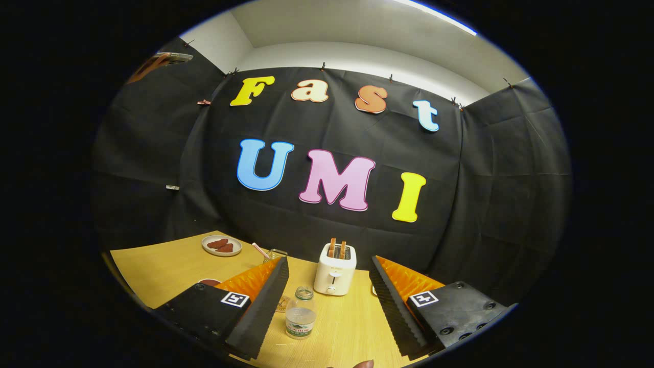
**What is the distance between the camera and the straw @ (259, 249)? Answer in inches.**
20.5 inches

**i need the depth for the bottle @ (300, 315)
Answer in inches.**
9.6 inches

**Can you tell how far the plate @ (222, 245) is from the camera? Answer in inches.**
24.8 inches

